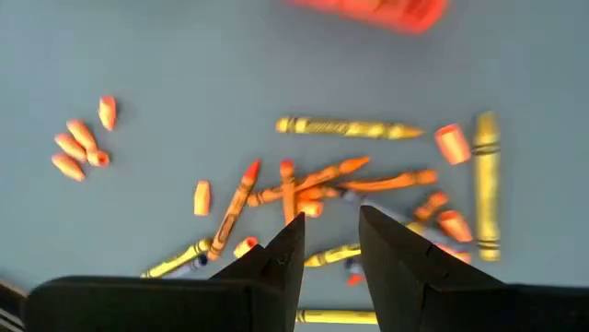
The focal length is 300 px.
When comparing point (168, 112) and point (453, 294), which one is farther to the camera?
point (168, 112)

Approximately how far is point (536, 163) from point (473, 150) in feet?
0.121

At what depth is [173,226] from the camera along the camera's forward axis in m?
0.252

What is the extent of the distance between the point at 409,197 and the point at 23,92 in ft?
1.086

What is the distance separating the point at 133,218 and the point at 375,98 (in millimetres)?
223

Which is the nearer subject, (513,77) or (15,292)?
(513,77)

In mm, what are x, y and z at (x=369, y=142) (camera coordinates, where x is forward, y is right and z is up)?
(199, 48, 18)

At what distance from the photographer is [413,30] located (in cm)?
18.0

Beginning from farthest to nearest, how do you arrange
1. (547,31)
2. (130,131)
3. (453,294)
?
(130,131) > (547,31) > (453,294)

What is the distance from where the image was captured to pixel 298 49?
7.77 inches

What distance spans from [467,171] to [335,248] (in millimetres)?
102

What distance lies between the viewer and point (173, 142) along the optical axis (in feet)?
0.769

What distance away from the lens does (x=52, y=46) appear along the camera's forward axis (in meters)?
0.241

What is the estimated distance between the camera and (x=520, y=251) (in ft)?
0.631

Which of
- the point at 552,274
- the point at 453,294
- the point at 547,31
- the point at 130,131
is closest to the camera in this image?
the point at 453,294

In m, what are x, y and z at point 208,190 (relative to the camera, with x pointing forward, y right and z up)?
(0.233, -0.069, -0.017)

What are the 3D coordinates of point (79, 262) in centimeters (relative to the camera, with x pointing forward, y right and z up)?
(28.6, -21.1, -9.0)

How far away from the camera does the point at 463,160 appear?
18.6 cm

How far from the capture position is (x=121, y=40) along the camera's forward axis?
226 mm

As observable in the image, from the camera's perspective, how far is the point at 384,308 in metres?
0.081

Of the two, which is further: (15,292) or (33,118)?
(15,292)

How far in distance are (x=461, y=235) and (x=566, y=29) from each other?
130mm

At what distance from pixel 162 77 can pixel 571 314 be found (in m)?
0.248
